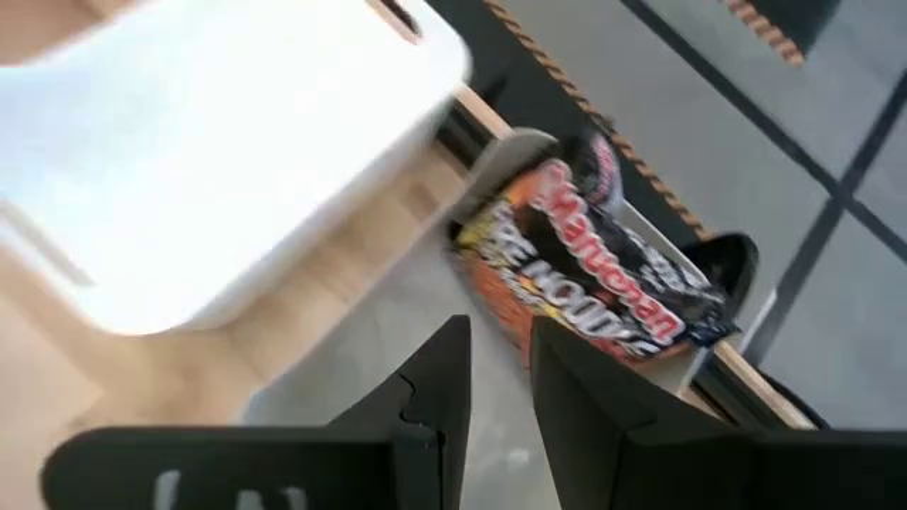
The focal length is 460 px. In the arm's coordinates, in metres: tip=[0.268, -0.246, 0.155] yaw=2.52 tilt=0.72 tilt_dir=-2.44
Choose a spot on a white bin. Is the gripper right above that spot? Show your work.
White bin: pixel (206, 126)
Going straight down, the gripper lands at: (418, 380)
Gap right in the picture ≈ -0.115 m
Gap up in the picture ≈ 0.114 m
Picture right, in the arm's axes = (cos(yaw), sin(yaw)) = (cos(2.52), sin(2.52)) = (-0.813, 0.582)
Picture up, in the arm's axes = (-sin(yaw), cos(yaw)) = (-0.582, -0.813)
Move = gap right · picture right + gap up · picture up = -0.115 · (-0.813, 0.582) + 0.114 · (-0.582, -0.813) = (0.027, -0.160) m
Goal = tip + move = (0.268, -0.246) + (0.027, -0.160) = (0.295, -0.406) m
Length of the move = √(0.027² + (-0.160)²) = 0.162 m
Lined up (within 0.02 m)? 0.162 ≥ 0.02, so no
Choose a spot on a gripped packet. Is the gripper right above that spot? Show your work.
Gripped packet: pixel (559, 264)
Going straight down, the gripper lands at: (418, 380)
Gap right in the picture ≈ 0.052 m
Gap up in the picture ≈ 0.046 m
Picture right, in the arm's axes = (cos(yaw), sin(yaw)) = (cos(2.52), sin(2.52)) = (-0.813, 0.582)
Picture up, in the arm's axes = (-sin(yaw), cos(yaw)) = (-0.582, -0.813)
Move = gap right · picture right + gap up · picture up = 0.052 · (-0.813, 0.582) + 0.046 · (-0.582, -0.813) = (-0.069, -0.007) m
Goal = tip + move = (0.268, -0.246) + (-0.069, -0.007) = (0.199, -0.253) m
Length of the move = √((-0.069)² + (-0.007)²) = 0.069 m
Lined up (within 0.02 m)? 0.069 ≥ 0.02, so no
